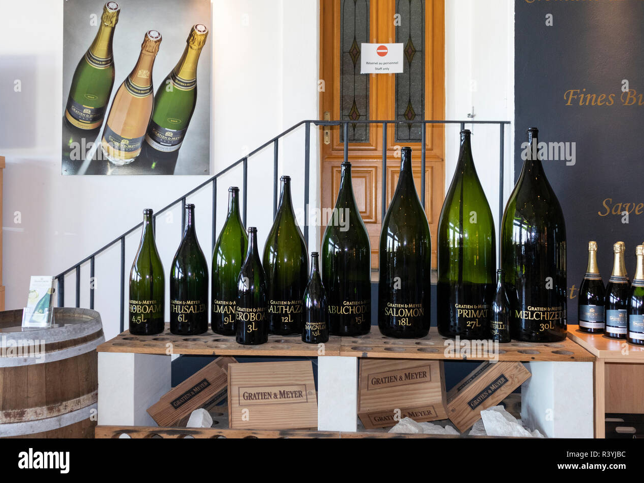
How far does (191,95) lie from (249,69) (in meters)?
0.46

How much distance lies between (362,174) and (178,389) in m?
2.34

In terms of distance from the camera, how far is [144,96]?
3.13 meters

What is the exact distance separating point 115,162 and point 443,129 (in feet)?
7.87

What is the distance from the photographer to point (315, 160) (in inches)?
121

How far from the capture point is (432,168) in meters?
3.21

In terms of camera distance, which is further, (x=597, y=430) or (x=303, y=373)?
(x=303, y=373)

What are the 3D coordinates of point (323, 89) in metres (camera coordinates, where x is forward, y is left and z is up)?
(3.12, -0.01, 1.08)

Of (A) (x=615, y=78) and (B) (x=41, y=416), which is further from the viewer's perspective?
(A) (x=615, y=78)

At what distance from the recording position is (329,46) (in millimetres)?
3166

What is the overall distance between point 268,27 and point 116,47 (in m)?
1.12

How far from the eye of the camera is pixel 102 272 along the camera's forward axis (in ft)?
10.6

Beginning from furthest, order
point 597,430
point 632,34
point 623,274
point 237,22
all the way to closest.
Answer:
point 237,22, point 632,34, point 623,274, point 597,430

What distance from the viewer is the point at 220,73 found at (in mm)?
3111

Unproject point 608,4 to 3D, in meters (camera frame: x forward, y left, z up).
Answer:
(1.80, -1.18, 0.98)

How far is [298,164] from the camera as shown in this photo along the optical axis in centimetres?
301

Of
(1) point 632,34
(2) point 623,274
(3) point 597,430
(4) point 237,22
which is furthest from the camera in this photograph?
(4) point 237,22

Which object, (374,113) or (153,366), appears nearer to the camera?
(153,366)

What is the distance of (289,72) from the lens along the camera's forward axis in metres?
3.00

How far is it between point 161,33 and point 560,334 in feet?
10.6

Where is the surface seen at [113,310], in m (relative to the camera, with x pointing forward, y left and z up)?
(3.20, 1.53, -0.50)

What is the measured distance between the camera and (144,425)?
1030mm
